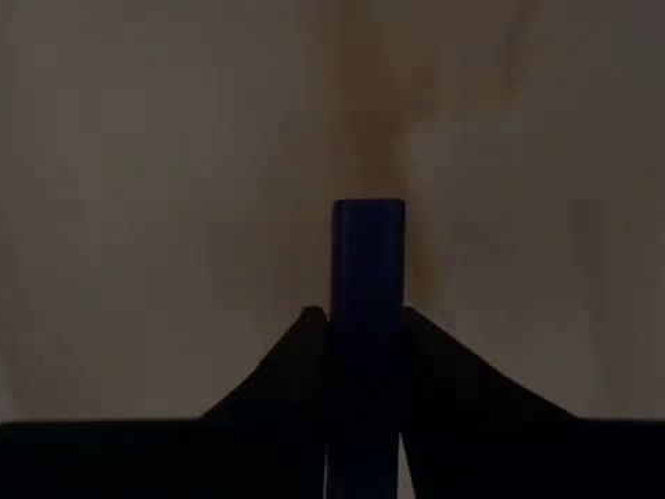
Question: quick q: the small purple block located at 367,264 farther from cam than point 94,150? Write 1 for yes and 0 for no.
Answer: 0

